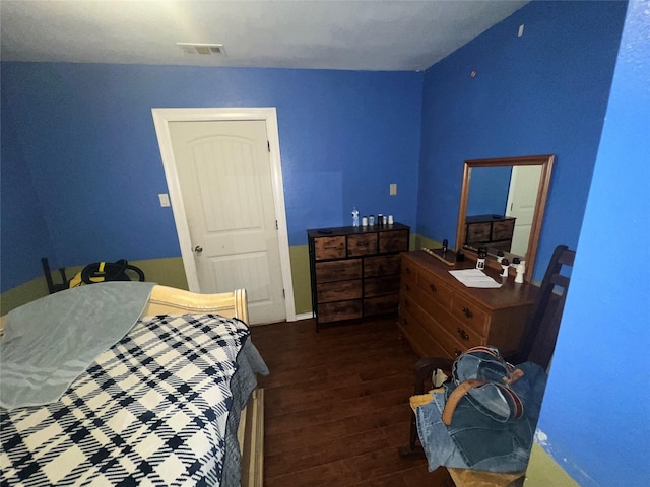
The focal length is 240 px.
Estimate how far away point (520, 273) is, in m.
1.532
